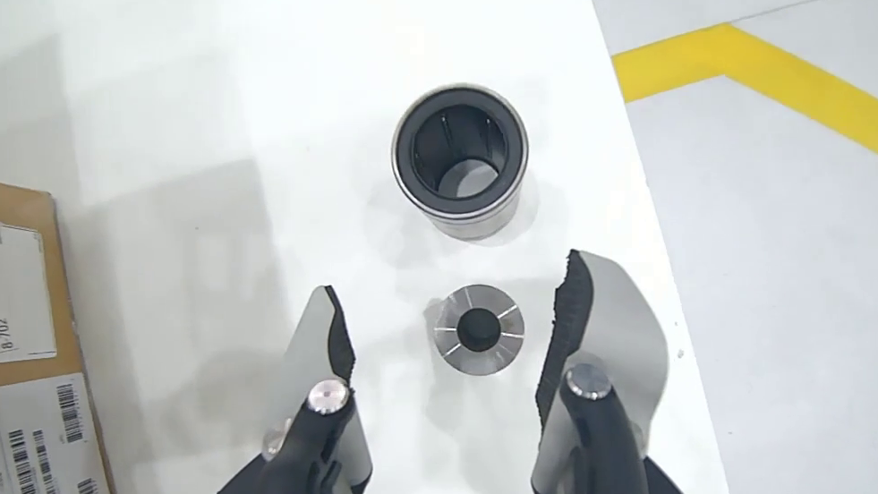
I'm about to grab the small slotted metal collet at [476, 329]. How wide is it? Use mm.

~37 mm

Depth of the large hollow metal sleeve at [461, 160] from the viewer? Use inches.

~8.4 in

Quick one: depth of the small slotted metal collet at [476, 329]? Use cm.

~17.5 cm

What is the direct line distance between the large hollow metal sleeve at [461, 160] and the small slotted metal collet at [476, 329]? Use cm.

~9.0 cm

